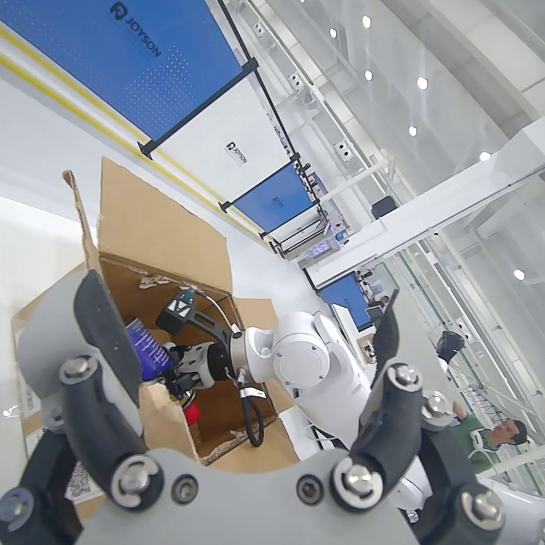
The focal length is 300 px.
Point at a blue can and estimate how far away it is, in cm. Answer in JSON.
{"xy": [154, 356], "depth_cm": 45.4}
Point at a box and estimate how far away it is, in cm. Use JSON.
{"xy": [151, 248], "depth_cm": 40.2}
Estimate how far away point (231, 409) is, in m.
0.523
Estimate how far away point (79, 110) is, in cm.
192.5
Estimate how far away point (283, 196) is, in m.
4.215
